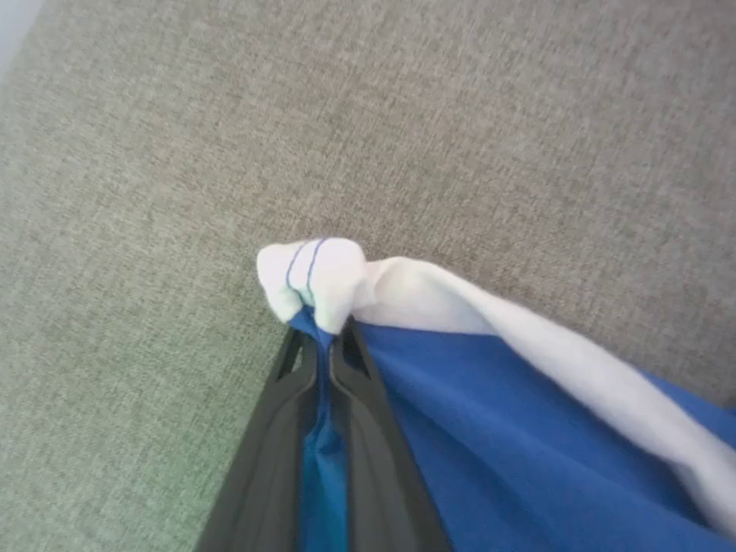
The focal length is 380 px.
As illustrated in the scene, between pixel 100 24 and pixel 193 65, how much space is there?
43mm

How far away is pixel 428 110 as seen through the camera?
118 mm

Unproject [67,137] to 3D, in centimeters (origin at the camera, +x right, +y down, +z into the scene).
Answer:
(-10.6, -4.9, 12.2)

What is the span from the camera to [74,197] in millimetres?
119

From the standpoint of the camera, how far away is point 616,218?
0.11 m

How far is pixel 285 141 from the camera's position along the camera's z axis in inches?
4.67

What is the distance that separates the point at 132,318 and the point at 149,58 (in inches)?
3.59

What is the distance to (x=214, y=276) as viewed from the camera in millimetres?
114

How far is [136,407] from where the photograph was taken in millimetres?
109

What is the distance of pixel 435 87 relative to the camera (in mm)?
119

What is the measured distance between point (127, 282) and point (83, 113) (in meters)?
0.07

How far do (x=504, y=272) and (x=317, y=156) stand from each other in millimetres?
67

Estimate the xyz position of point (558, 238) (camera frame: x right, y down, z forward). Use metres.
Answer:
(0.055, -0.011, 0.113)

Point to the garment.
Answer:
(501, 428)

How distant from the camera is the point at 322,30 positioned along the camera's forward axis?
12.3cm
